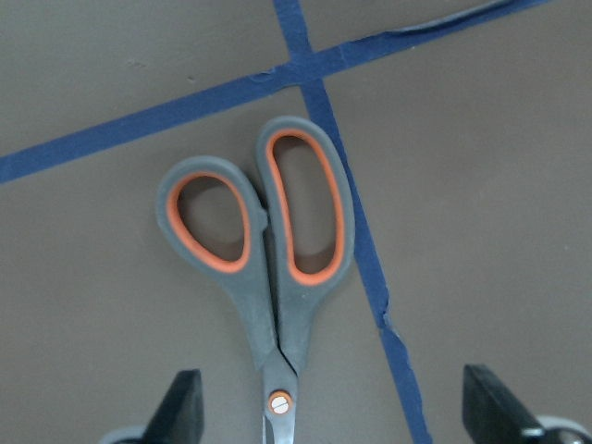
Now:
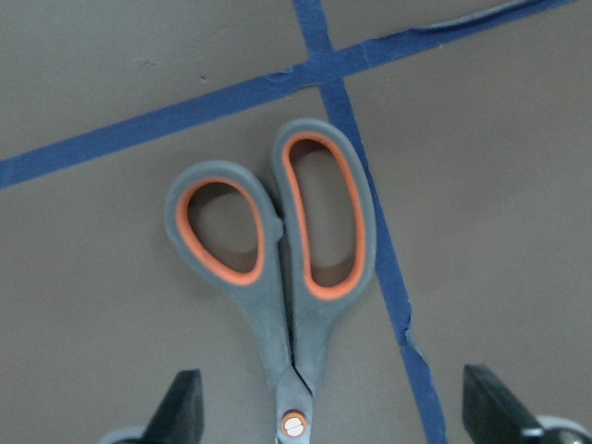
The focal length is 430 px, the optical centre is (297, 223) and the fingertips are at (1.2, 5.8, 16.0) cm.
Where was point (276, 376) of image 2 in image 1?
[262, 357]
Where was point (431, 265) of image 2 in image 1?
[407, 253]
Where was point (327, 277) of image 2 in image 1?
[310, 264]
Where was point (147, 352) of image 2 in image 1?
[142, 340]
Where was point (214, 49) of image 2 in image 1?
[200, 51]
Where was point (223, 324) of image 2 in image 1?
[213, 310]
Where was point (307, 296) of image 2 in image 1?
[291, 282]
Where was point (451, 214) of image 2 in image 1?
[425, 204]
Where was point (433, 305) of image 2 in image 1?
[409, 290]
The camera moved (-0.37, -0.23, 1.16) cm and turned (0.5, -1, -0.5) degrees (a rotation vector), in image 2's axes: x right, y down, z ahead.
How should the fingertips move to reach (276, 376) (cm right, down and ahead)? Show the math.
In image 1: (262, 357)
Lens distortion: small
Without the rotation = (262, 357) rotated by (-0.5, 1, 0.5) degrees = (268, 361)
Shift in y = 361 − 376 = -15 px
Pixels from centre = 361 − 223 = 138 px
Depth = (focal length × move down − pixels from centre × move ahead) / shift = (430 × (-0.23) − 138 × 1.16) / (-15) = (-98.9 − 160.08) / (-15) = -258.98 / (-15) = 17.3 cm
Right of the camera = (x − centre x) × depth / focal length = (276 − 297) × 17.3 / 430 = -0.8 cm
Down from the camera = (y − centre y) × depth / focal length = (376 − 223) × 17.3 / 430 = 6.2 cm
From the fingertips = (right, down, depth) − fingertips = (-0.8, 6.2, 17.3) − (1.2, 5.8, 16.0) = (-2.0, 0.4, 1.3) cm
Between the fingers? maybe
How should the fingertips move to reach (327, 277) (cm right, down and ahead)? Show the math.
In image 1: (310, 264)
Lens distortion: small
Without the rotation = (310, 264) rotated by (-0.5, 1, 0.5) degrees = (317, 268)
Shift in x = 317 − 327 = -10 px
Pixels from centre = 317 − 297 = 20 px
Depth = (focal length × move right − pixels from centre × move ahead) / shift = (430 × (-0.37) − 20 × 1.16) / (-10) = (-159.1 − 23.2) / (-10) = -182.3 / (-10) = 18.2 cm
Right of the camera = (x − centre x) × depth / focal length = (327 − 297) × 18.2 / 430 = 1.3 cm
Down from the camera = (y − centre y) × depth / focal length = (277 − 223) × 18.2 / 430 = 2.3 cm
From the fingertips = (right, down, depth) − fingertips = (1.3, 2.3, 18.2) − (1.2, 5.8, 16.0) = (0.1, -3.5, 2.2) cm
Between the fingers? no
